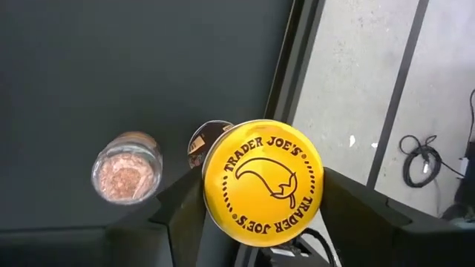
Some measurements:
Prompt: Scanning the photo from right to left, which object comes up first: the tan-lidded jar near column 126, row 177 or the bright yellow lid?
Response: The bright yellow lid

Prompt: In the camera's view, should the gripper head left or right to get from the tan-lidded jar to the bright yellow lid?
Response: Right

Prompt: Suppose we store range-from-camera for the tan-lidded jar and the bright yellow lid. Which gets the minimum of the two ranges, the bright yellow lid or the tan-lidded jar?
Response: The bright yellow lid

